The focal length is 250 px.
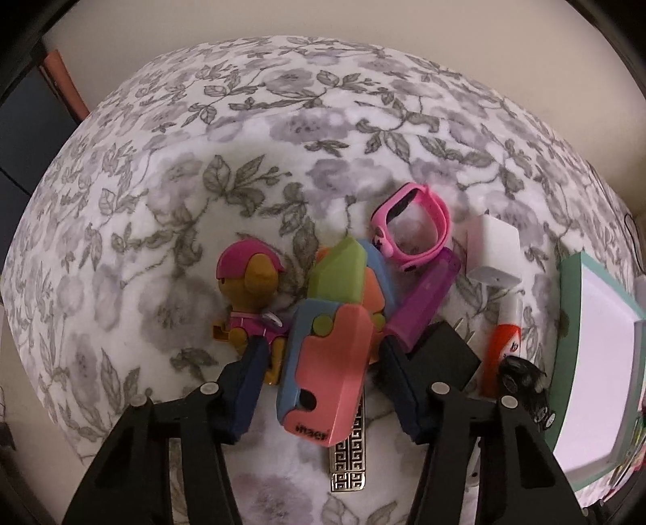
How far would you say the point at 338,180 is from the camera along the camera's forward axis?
180 mm

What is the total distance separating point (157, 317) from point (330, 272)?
0.13 meters

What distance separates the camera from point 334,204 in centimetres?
17.3

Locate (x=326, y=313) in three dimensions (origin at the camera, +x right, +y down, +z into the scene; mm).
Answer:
(2, 16, 112)

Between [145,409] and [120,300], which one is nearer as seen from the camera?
[145,409]

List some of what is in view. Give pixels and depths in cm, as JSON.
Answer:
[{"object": "pink helmet", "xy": [241, 258], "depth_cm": 12.4}, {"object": "white charger", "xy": [493, 255], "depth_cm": 13.5}, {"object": "pink watch", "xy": [412, 226], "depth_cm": 16.8}, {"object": "black block", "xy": [442, 355], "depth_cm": 11.7}, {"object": "purple bar", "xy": [424, 303], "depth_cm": 12.9}, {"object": "gold patterned bar", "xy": [349, 456], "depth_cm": 11.2}]

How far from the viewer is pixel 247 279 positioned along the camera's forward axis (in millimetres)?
121

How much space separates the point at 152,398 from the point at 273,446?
0.09 meters

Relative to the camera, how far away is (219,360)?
14.2 centimetres

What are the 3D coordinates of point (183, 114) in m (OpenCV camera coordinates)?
(-0.169, -0.200, 0.219)

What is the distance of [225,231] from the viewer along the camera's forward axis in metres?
0.17

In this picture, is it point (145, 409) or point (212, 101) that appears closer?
point (145, 409)

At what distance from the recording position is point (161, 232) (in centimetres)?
16.9

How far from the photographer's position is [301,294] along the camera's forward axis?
154 mm

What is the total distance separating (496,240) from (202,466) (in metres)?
0.19

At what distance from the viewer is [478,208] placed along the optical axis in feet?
0.57

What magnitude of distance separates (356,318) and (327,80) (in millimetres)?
280

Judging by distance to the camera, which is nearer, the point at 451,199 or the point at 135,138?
the point at 451,199
